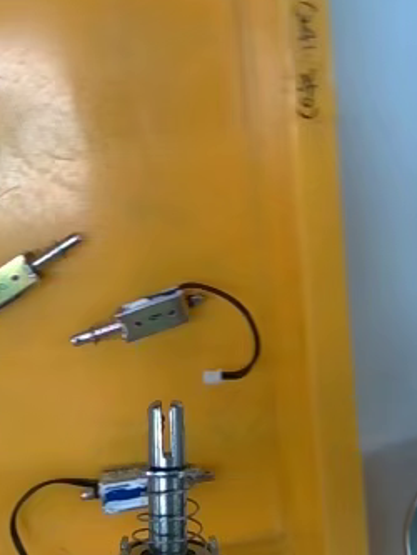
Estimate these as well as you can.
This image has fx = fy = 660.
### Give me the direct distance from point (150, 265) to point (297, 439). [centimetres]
Roughly 9.7 centimetres in a straight line.

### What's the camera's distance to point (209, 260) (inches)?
About 11.6 inches.

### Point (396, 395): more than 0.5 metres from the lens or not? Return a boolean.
false

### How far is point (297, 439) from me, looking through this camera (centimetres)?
About 27.5 centimetres.

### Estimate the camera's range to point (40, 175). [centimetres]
Around 28.1 centimetres.

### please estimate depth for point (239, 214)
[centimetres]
29.2 centimetres or so.

